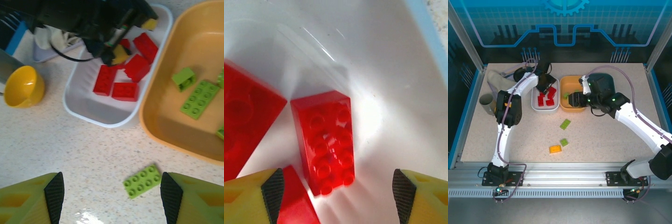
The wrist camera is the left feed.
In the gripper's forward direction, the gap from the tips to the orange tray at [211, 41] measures 28.5 cm.
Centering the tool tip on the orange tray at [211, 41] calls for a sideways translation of 18.2 cm right.
